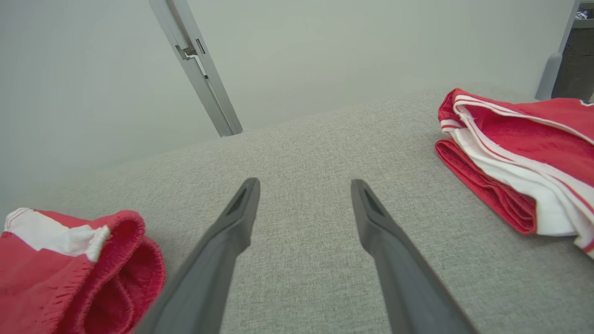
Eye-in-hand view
1. What's the range from the camera to the spot at (116,255)? I need it in millimeters. Use a full sentence.
Along the camera's viewing axis, the spot at (116,255) is 154 millimeters out.
2. Depth reading at the spot at (141,86)? I need it in millimeters. Use a full sentence.
In this image, the depth of the spot at (141,86) is roughly 598 millimeters.
3. From the camera, how far is the spot at (346,96)? I need it in millimeters. Use a full sentence.
In camera coordinates, the spot at (346,96) has a depth of 653 millimeters.
4. Quick one: depth of the spot at (429,17)? I need it in millimeters. Use a full sentence.
The estimated depth of the spot at (429,17) from the camera is 549 millimeters.
5. How far back from the lens is the spot at (166,13)? I need it in millimeters. Use a full sentence.
The distance from the camera to the spot at (166,13) is 505 millimeters.
6. Estimate the camera's range to the spot at (313,238). I need it in millimeters. Use a full sentence.
The spot at (313,238) has a depth from the camera of 182 millimeters.
7. Depth reading at the spot at (90,262)? I need it in millimeters. Use a full sentence.
The distance from the camera to the spot at (90,262) is 138 millimeters.
